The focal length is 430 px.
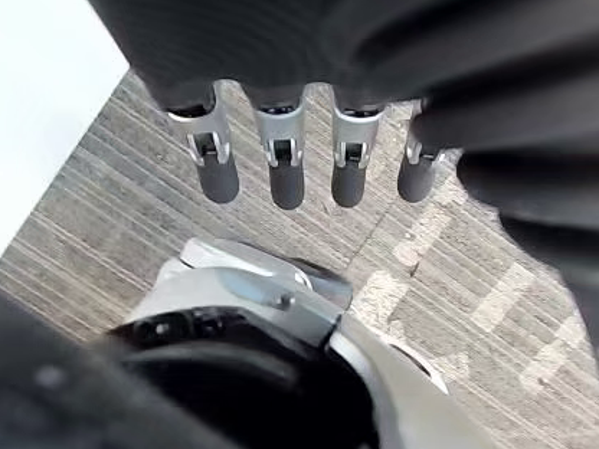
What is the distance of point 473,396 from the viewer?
708 millimetres

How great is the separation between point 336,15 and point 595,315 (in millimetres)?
73

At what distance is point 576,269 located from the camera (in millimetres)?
74

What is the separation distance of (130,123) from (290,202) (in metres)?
0.62

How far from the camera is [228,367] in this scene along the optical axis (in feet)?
0.33

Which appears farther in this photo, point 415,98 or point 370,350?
point 370,350

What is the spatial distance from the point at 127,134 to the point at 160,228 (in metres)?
0.16

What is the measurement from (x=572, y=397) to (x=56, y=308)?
2.883 ft

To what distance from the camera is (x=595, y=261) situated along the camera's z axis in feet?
0.23

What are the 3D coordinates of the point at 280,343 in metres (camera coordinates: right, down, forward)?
(-0.005, 0.030, 0.113)

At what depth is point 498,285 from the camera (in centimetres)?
68.2

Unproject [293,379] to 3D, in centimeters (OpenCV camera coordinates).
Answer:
(-0.1, 3.6, 10.3)

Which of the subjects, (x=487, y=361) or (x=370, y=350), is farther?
(x=487, y=361)

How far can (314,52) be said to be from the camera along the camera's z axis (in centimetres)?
7.4

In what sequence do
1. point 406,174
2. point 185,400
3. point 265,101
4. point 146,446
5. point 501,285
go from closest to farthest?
point 146,446 < point 185,400 < point 265,101 < point 406,174 < point 501,285

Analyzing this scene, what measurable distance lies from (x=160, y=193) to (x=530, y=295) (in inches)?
24.71

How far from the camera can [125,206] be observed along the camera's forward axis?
74.6 cm

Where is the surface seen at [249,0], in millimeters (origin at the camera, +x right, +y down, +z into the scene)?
(-7, -34, 67)

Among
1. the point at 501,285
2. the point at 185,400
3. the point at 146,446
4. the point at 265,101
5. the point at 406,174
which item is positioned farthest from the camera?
the point at 501,285

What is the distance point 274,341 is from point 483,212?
632mm

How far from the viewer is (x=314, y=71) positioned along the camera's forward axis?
7.9 cm

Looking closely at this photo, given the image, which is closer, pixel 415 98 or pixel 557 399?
pixel 415 98

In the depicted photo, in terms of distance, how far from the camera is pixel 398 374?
96 mm
